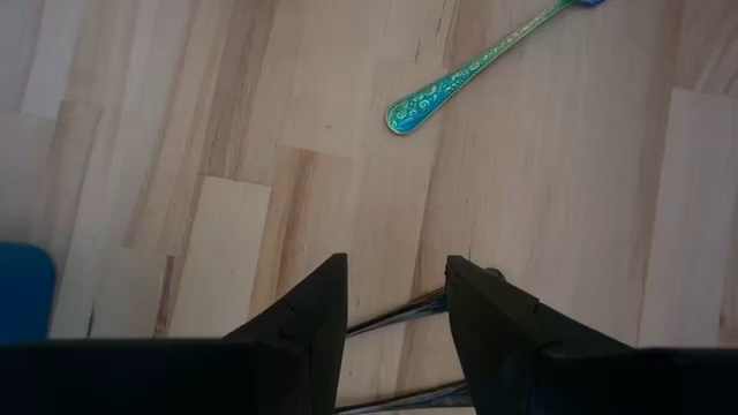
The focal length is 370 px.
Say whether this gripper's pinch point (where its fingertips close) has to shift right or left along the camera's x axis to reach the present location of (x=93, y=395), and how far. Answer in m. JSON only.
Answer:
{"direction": "left", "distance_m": 0.037}

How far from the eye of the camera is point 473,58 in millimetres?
232

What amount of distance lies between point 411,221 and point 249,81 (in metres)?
0.131

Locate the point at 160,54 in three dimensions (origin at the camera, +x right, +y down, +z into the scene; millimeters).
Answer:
(-131, -97, 229)

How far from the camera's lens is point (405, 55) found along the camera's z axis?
0.762 feet

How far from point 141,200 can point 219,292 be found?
0.073 meters

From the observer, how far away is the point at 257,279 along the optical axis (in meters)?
0.220

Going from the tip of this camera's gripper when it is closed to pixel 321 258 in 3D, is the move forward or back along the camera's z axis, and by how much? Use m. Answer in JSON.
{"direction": "forward", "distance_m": 0.112}

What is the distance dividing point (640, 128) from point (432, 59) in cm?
13.7

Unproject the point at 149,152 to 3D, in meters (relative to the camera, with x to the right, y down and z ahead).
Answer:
(-0.135, -0.035, 0.224)

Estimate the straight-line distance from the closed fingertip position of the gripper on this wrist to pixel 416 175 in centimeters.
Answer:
12.5

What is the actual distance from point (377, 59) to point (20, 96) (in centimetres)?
22.0

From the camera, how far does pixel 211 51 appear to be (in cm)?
23.0

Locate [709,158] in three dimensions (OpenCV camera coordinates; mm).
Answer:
(212, -33, 231)

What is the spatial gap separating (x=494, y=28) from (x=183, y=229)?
228 mm

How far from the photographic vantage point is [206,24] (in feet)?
0.759

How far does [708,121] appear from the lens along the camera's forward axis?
9.16 inches

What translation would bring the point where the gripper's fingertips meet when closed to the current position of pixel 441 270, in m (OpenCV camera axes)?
(0.031, 0.016, 0.113)

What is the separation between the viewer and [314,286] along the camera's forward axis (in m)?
0.082

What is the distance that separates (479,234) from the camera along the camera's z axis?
0.225 meters

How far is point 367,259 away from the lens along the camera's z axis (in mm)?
222

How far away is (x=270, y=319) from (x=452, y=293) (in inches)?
2.03
